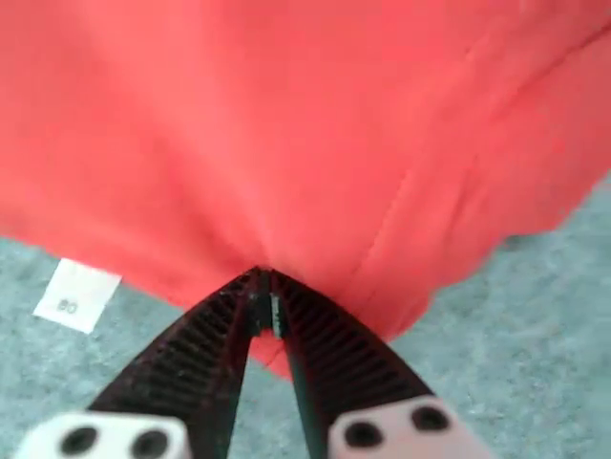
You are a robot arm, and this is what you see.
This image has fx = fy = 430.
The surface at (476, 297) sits 14.4 cm from the camera.
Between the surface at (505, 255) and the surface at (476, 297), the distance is 1.7 cm.
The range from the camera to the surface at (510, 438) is 16.8 cm.
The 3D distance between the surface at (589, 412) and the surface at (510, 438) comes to 3.1 cm.
